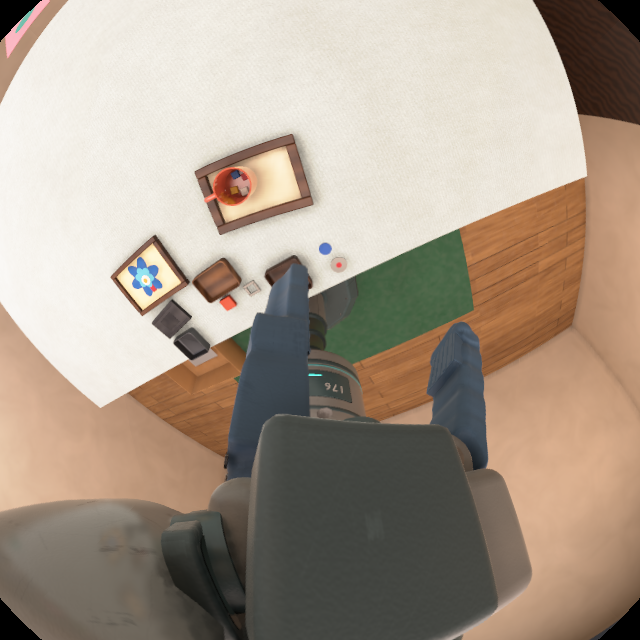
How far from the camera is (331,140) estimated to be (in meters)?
0.43

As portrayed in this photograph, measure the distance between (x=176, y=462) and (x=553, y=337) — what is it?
436.8 centimetres

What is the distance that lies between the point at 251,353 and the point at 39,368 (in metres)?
2.72

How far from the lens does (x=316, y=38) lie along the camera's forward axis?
285mm

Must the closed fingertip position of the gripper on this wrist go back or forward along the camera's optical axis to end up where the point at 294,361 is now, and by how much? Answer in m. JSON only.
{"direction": "back", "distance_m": 0.072}

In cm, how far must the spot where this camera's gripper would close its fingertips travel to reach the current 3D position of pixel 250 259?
48.1

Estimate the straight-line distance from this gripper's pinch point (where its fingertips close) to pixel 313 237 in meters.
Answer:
0.45

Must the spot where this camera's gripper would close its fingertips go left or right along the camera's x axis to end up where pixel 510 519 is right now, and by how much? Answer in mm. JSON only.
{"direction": "right", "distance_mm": 62}

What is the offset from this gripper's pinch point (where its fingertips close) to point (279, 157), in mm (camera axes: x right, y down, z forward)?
(-72, -313, 293)

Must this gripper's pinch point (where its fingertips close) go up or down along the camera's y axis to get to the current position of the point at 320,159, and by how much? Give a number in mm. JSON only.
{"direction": "up", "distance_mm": 314}

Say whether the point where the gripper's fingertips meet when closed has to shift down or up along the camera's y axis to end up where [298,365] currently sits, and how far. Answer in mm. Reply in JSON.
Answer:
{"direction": "down", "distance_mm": 31}

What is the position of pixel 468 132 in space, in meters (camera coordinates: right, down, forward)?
(0.340, -0.429, 0.403)

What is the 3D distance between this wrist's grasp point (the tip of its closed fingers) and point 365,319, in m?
1.52

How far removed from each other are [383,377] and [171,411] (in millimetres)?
2166

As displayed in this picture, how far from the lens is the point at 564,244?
1.30 meters

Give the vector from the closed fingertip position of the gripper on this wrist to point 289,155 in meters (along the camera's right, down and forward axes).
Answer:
(-0.050, -0.308, 0.281)

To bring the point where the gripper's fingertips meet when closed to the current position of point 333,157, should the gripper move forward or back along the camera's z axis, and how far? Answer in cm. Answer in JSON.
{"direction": "forward", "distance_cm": 30.5}

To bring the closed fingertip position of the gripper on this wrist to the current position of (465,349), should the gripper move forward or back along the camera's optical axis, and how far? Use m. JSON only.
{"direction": "back", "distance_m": 0.028}

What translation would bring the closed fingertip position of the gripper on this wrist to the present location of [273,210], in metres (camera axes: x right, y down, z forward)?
(-0.087, -0.213, 0.349)

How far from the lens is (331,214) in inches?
20.92
